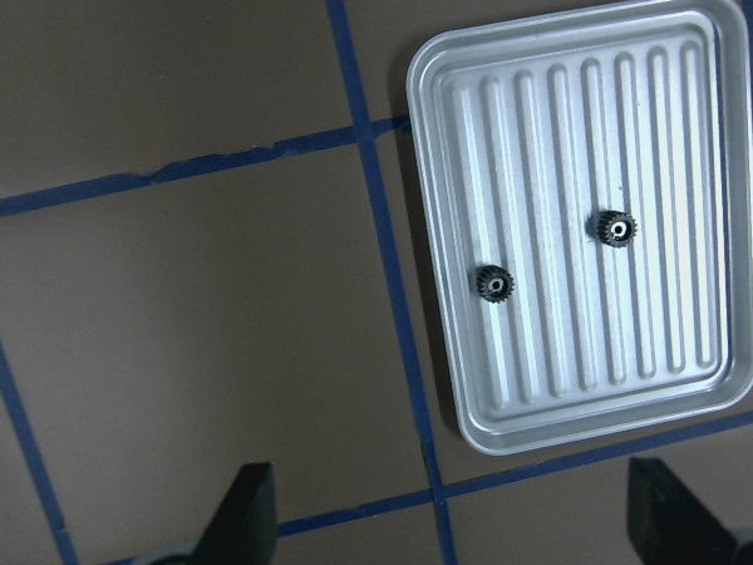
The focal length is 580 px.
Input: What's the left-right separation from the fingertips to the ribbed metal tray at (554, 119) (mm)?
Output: 76 right
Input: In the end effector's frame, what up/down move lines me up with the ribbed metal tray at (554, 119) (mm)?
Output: 121 up
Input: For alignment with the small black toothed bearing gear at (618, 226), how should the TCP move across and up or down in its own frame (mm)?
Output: 119 right; 58 up
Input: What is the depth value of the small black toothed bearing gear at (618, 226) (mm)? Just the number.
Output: 359
